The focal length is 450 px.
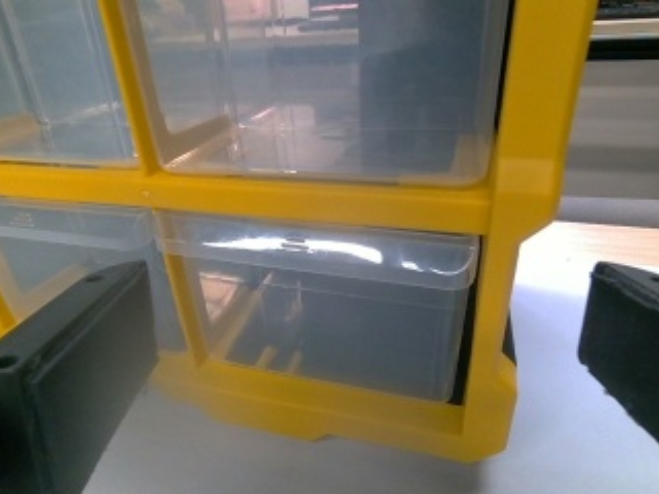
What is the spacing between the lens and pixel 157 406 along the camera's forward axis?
219 millimetres

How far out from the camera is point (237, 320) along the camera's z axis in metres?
0.193

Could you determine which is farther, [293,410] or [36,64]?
[293,410]

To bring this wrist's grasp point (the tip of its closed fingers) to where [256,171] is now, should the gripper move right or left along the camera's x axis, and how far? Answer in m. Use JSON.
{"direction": "left", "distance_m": 0.033}

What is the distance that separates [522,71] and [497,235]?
4.4 centimetres

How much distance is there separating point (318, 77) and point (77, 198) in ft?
0.356

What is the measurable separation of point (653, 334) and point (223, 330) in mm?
162

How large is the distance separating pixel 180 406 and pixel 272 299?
8.4cm

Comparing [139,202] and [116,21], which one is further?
[139,202]

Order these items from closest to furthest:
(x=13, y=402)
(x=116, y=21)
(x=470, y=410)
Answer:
1. (x=13, y=402)
2. (x=116, y=21)
3. (x=470, y=410)

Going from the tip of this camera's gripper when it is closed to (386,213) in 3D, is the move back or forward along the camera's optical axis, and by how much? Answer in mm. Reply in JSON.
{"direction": "forward", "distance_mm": 26}

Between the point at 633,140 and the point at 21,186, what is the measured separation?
1589 millimetres

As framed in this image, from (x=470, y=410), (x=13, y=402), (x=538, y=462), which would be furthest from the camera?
(x=538, y=462)

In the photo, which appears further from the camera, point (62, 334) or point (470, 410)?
point (470, 410)

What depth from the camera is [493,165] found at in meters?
0.127

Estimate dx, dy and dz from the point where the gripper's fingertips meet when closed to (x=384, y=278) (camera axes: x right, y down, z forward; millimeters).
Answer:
(10, 4, 31)

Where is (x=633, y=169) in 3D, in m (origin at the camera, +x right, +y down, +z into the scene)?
(0.940, -0.239, 1.384)

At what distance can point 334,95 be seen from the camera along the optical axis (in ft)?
0.438

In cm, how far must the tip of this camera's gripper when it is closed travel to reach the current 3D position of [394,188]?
3.9

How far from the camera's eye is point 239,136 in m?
0.150

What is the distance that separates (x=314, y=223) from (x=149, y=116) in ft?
0.225

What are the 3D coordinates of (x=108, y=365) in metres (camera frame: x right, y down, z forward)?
(-0.037, 0.020, 0.075)

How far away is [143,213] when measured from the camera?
0.167 metres

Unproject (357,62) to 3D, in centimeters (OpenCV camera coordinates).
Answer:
(0.8, -5.3, 12.7)

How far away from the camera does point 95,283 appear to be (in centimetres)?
8.2

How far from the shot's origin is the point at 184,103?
0.490 feet

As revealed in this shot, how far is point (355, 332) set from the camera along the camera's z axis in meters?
0.178
